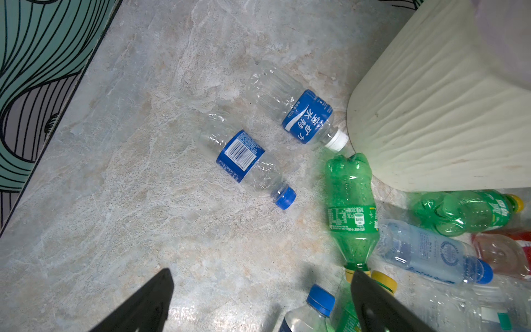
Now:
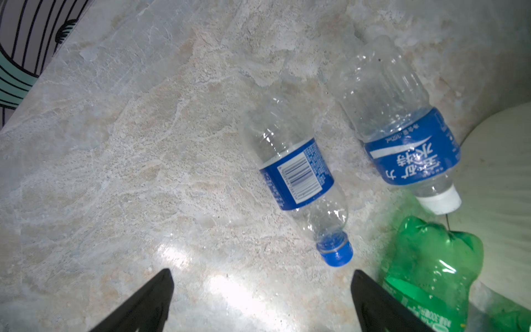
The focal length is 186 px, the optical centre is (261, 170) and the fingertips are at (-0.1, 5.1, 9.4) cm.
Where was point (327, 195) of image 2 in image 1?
[262, 160]
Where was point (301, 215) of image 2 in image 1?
[251, 179]
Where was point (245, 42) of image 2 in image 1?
[186, 89]
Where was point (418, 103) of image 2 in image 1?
[295, 89]
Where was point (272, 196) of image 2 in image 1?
[234, 181]
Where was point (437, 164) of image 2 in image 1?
[319, 119]
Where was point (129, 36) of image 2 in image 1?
[104, 110]
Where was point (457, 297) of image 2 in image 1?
[361, 192]
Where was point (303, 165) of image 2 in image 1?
[239, 145]
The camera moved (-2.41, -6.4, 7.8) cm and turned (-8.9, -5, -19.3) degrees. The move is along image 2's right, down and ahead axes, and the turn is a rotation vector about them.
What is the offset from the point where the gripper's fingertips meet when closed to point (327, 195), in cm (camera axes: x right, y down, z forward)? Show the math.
Same point in image 1: (262, 160)
Lens distortion: small
Without the rotation = (262, 160) rotated by (8.9, 5, 19.3) degrees = (286, 135)
Disparity in y = 135 − 195 = -60 px
Pixels from centre = 135 − 170 = -35 px
Depth = (focal length × move down − pixels from centre × move ahead) / disparity = (186 × (-6.4) − (-35) × 7.8) / (-60) = (-1190.4 − (-273)) / (-60) = -917.4 / (-60) = 15.3 cm
Right of the camera ≈ 5.4 cm
Down from the camera ≈ 1.9 cm
Offset = (right, down, depth) − fingertips = (5.4, 1.9, 15.3) − (-0.1, 5.1, 9.4) = (5.5, -3.2, 5.9) cm
If I closed now, would that point be between the fingertips? no
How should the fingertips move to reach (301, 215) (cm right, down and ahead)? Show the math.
Same point in image 1: (251, 179)
Lens distortion: small
Without the rotation = (251, 179) rotated by (8.9, 5, 19.3) degrees = (269, 149)
Disparity in y = 149 − 215 = -66 px
Pixels from centre = 149 − 170 = -21 px
Depth = (focal length × move down − pixels from centre × move ahead) / disparity = (186 × (-6.4) − (-21) × 7.8) / (-66) = (-1190.4 − (-163.8)) / (-66) = -1026.6 / (-66) = 15.6 cm
Right of the camera ≈ 3.4 cm
Down from the camera ≈ 3.6 cm
Offset = (right, down, depth) − fingertips = (3.4, 3.6, 15.6) − (-0.1, 5.1, 9.4) = (3.5, -1.5, 6.2) cm
If I closed now, would that point be between the fingertips? no
